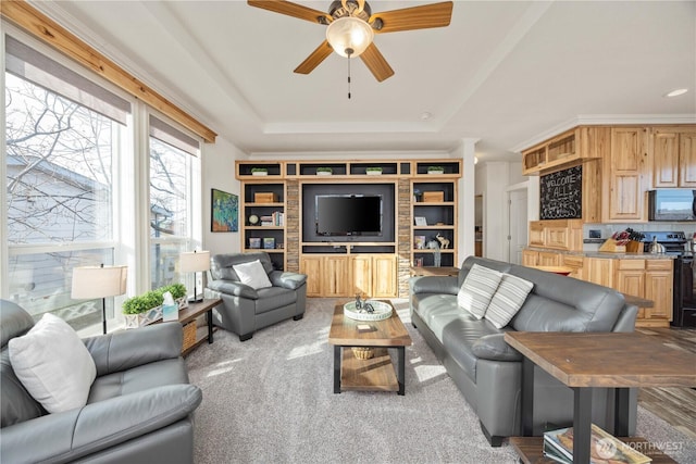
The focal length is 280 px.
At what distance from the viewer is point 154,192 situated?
295cm

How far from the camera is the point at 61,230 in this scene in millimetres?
2002

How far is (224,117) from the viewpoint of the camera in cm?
347

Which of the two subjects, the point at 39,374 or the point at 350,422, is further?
the point at 350,422

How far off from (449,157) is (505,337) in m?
4.10

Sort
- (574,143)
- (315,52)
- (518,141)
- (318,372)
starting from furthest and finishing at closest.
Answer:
(518,141) → (574,143) → (318,372) → (315,52)

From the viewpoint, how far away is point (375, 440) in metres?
1.56

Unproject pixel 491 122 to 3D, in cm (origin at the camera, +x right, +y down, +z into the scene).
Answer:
(190, -146, 366)

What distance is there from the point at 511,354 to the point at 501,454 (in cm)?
53

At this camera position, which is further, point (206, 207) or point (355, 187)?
point (355, 187)

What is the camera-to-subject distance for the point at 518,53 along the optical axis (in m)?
2.20

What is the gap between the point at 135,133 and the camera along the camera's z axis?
2.53 m

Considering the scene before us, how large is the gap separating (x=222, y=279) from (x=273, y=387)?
5.80 ft

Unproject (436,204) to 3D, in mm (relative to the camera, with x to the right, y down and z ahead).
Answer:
(1539, -472, 4781)

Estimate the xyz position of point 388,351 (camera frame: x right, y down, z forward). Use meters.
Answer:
(0.38, 1.12, 2.57)

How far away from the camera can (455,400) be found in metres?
1.91

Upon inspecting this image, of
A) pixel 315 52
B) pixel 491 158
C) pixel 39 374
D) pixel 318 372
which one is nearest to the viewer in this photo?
pixel 39 374

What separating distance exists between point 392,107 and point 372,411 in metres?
3.22

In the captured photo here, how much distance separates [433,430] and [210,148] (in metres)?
4.14

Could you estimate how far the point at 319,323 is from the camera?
3.44m

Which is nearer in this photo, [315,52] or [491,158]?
[315,52]

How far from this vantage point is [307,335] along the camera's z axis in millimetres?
3053

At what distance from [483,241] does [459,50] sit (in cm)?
455
